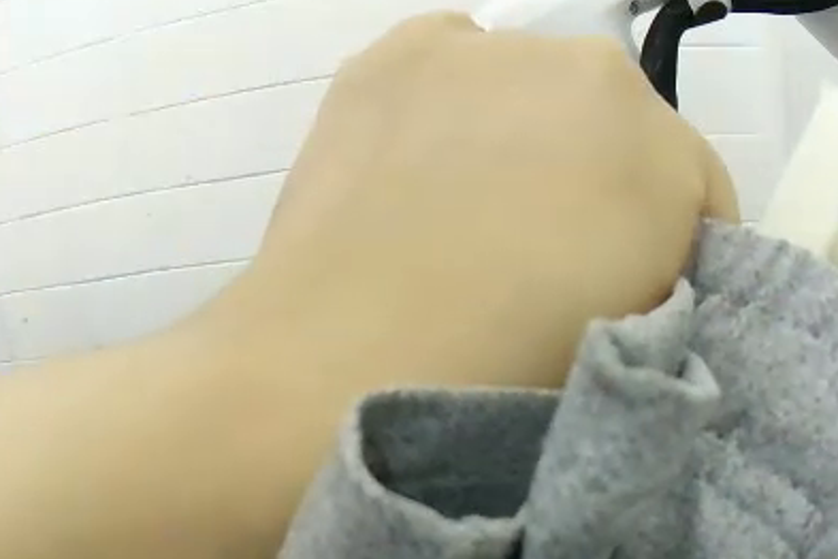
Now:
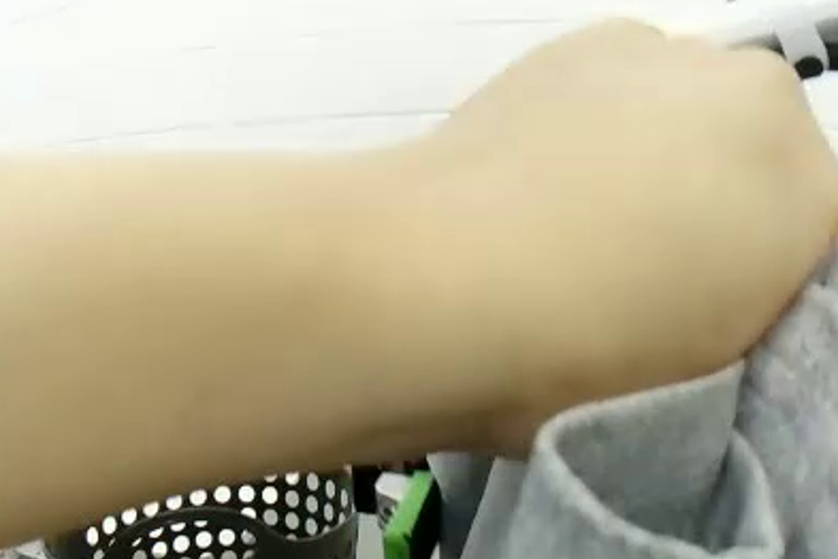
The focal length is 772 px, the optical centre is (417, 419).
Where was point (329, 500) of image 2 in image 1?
hidden
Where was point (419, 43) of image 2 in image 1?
[307, 9]
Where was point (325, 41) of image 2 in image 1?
[213, 19]
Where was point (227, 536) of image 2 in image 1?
hidden
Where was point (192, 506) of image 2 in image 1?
hidden
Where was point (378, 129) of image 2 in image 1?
[277, 99]
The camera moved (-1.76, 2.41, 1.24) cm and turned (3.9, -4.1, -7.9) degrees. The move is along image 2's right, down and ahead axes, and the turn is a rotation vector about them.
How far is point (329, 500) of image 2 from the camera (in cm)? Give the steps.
Match in image 1: hidden, so can't triangulate
Depth: about 61.8 cm
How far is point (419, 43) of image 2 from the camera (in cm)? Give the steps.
Match in image 1: (307, 9)
Lens distortion: too large to triangulate
Depth: about 166.6 cm
